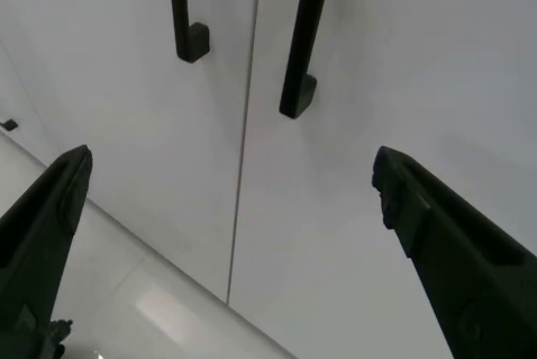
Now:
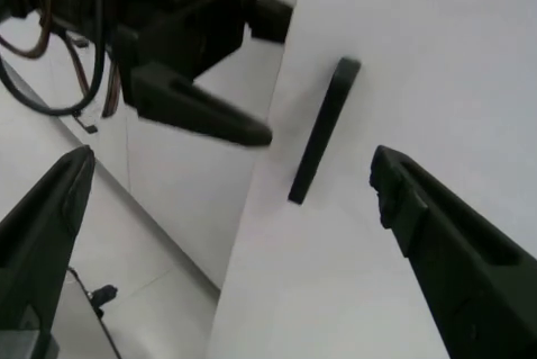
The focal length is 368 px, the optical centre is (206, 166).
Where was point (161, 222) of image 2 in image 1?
[114, 217]
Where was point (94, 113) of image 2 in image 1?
[5, 106]
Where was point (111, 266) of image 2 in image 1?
[75, 272]
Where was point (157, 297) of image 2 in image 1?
[132, 297]
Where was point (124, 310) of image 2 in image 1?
[98, 319]
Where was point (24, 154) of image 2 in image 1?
out of view
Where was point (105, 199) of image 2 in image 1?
hidden
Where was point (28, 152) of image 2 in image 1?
out of view
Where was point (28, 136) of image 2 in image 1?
out of view
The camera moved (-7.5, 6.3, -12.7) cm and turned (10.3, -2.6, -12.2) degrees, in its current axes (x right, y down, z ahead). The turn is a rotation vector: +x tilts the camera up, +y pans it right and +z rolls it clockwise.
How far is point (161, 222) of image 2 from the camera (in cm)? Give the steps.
Same point in image 1: (114, 217)
Lens distortion: small
Corrected for the turn = (114, 217) rotated by (-10.3, 2.6, 12.2) degrees = (112, 266)
Shift in x = 112 - 161 = -49 px
Pixels from centre = 112 - 206 = -94 px
Depth = (focal length * move right - pixels from centre * move ahead) / shift = (368 * (-7.5) - (-94) * (-12.7)) / (-49) = (-2760 - 1193.8) / (-49) = -3953.8 / (-49) = 80.7 cm
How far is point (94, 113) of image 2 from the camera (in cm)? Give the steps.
Same point in image 1: (5, 106)
Lens distortion: small
Corrected for the turn = (5, 106) rotated by (-10.3, 2.6, 12.2) degrees = (40, 135)
Shift in x = 40 - 94 = -54 px
Pixels from centre = 40 - 206 = -166 px
Depth = (focal length * move right - pixels from centre * move ahead) / shift = (368 * (-7.5) - (-166) * (-12.7)) / (-54) = (-2760 - 2108.2) / (-54) = -4868.2 / (-54) = 90.2 cm
